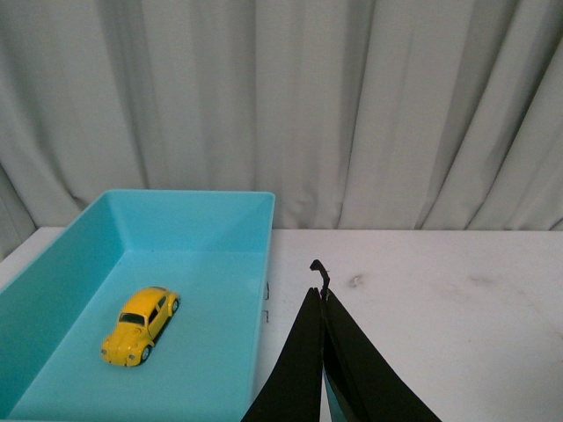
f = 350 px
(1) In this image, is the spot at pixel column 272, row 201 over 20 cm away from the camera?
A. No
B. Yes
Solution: B. Yes
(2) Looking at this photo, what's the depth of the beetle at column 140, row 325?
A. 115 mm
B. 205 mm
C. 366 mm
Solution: C. 366 mm
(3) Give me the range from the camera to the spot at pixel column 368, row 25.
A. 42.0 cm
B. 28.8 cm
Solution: A. 42.0 cm
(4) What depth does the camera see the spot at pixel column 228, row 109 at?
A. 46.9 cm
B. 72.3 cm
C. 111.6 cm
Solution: A. 46.9 cm
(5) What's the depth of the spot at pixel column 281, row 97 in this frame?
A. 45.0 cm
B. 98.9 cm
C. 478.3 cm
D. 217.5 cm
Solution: A. 45.0 cm
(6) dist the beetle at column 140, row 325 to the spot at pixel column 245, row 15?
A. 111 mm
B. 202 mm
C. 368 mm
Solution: C. 368 mm
